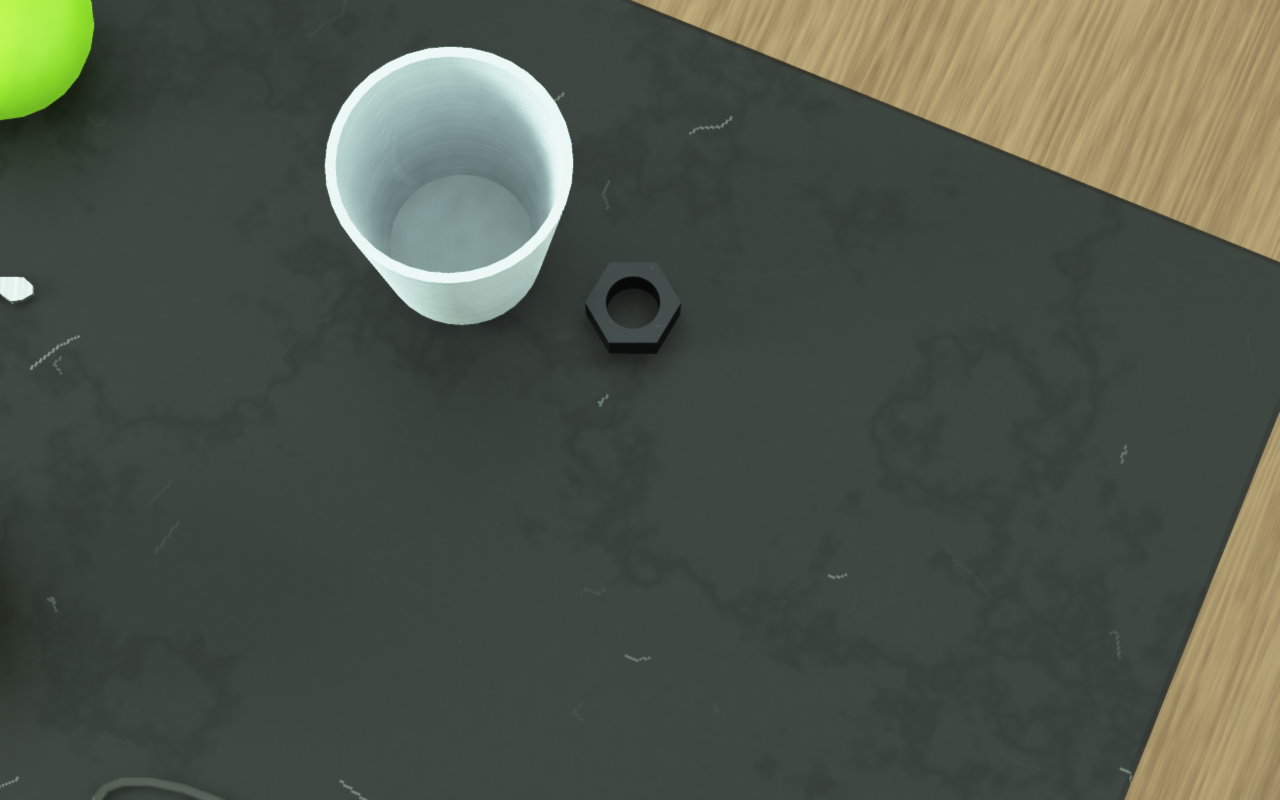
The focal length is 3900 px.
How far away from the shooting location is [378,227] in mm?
1203

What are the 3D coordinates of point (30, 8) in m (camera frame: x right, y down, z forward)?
(-0.186, -0.119, 1.189)

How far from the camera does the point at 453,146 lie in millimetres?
1207

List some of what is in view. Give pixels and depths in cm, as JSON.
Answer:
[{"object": "nut", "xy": [620, 282], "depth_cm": 121.0}]

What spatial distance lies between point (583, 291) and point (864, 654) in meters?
0.144

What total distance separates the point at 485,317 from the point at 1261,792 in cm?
83.9

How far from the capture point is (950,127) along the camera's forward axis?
2025mm

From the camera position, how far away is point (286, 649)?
46.92 inches

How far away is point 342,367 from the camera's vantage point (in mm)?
1214

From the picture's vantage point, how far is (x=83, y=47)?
1.207 meters

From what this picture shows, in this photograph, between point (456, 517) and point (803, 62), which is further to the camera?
point (803, 62)

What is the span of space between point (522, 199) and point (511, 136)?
0.118ft

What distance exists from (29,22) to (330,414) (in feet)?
0.496

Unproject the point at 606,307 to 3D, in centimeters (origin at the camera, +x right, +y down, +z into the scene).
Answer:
(-1.0, -2.9, 121.6)

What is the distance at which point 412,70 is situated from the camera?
1.155 meters

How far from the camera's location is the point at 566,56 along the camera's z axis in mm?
1240

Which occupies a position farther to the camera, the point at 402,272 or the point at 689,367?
the point at 689,367
